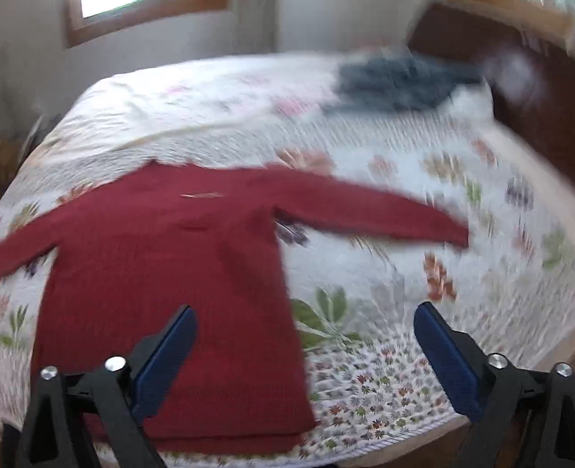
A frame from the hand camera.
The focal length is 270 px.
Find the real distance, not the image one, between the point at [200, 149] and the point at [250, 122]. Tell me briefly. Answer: I'd say 19.0 centimetres.
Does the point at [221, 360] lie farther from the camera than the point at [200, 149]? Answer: No.
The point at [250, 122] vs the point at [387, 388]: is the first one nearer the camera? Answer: No.
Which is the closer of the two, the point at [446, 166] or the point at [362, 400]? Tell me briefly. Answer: That would be the point at [362, 400].
